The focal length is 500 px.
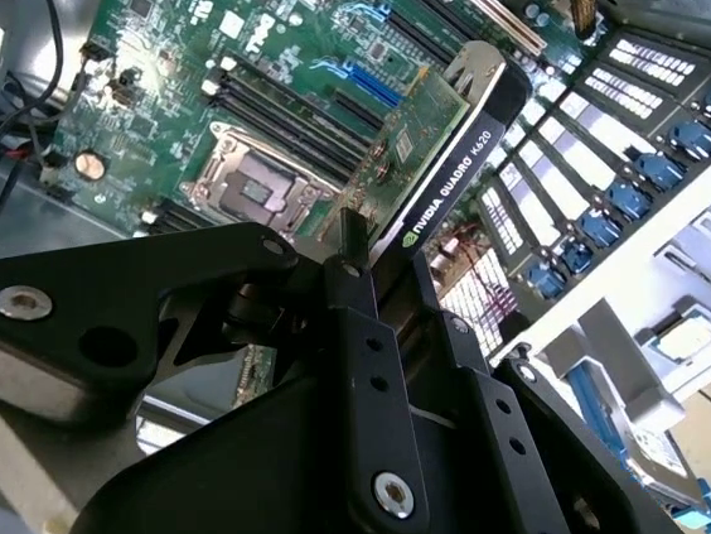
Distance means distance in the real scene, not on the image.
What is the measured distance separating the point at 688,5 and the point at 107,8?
0.33 meters

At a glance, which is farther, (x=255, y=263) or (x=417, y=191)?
(x=417, y=191)

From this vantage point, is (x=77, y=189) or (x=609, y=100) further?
(x=77, y=189)

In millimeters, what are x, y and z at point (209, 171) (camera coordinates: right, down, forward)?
(-108, -71, 371)

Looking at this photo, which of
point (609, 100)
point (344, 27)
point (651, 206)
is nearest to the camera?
point (651, 206)

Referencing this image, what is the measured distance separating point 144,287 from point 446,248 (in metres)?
0.33

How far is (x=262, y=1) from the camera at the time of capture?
314mm

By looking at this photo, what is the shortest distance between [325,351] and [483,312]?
0.25m

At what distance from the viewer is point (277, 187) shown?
38.0 centimetres

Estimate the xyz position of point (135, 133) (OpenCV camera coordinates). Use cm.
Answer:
(-16.0, -9.7, 36.0)

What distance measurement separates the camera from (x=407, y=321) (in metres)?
0.13

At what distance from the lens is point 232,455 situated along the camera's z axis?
0.07 meters

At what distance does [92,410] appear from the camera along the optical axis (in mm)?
65

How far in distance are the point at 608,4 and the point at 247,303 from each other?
1.048 feet

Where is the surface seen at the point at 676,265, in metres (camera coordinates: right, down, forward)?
(0.284, -0.001, 0.437)

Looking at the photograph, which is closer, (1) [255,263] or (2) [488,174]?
(1) [255,263]

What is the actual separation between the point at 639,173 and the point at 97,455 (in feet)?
0.89

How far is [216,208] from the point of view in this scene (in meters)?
0.39

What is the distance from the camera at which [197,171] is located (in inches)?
14.76

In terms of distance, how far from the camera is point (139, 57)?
332 mm

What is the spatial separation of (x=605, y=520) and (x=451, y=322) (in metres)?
0.05

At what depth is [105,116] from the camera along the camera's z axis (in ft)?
1.16

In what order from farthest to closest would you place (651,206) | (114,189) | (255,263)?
1. (114,189)
2. (651,206)
3. (255,263)
